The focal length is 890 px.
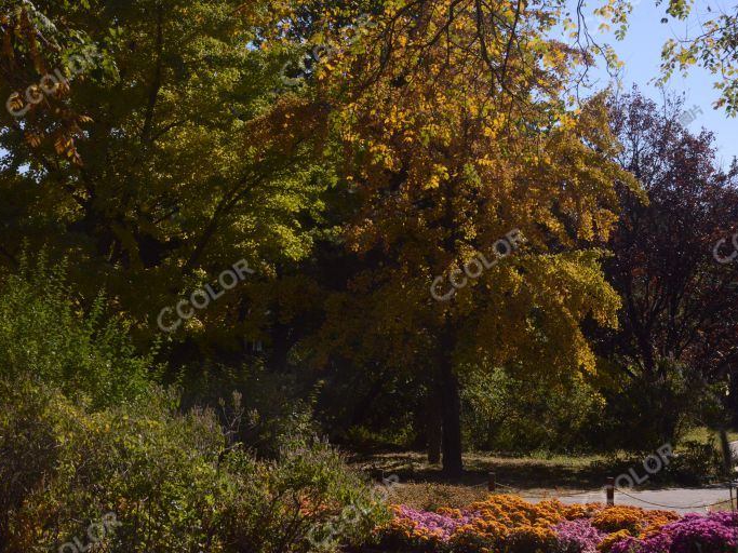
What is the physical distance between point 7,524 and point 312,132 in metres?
7.30

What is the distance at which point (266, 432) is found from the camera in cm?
1432

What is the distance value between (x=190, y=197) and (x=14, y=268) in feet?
12.2

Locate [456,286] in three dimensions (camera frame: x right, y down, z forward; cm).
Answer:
(175, 21, 1776)

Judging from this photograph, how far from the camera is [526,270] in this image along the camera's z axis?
716 inches

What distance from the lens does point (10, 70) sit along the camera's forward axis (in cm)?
917

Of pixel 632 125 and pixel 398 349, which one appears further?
pixel 632 125

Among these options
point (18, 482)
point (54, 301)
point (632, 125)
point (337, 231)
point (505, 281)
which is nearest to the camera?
point (18, 482)

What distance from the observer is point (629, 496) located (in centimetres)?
1623

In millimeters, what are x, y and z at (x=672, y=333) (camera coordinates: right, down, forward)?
(10490, 1960, 30596)

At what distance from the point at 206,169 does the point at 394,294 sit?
15.2 ft

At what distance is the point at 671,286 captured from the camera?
29.5m

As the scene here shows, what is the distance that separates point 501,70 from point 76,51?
16.1ft

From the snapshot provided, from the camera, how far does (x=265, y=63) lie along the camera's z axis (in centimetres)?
1898

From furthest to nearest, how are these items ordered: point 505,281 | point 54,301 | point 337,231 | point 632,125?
point 632,125 → point 337,231 → point 505,281 → point 54,301

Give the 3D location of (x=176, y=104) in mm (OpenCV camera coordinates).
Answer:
(-3967, -3555, 18314)

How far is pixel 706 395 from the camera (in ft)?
71.0

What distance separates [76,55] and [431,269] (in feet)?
33.5

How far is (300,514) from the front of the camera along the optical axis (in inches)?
309

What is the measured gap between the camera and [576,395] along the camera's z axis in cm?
2585

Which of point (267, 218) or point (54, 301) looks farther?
point (267, 218)

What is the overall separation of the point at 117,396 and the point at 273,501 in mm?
3427

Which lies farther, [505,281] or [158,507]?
[505,281]
